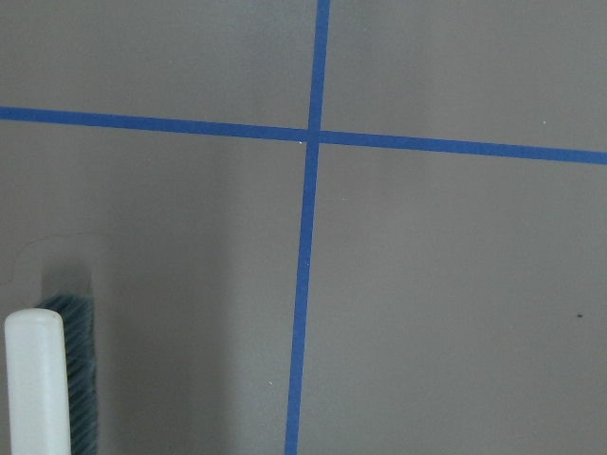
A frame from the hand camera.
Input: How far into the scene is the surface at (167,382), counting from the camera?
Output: 35.0 centimetres
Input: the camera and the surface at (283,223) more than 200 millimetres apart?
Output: yes
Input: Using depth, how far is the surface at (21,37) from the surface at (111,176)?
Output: 12.8 centimetres
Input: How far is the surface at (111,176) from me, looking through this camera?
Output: 34.4 centimetres
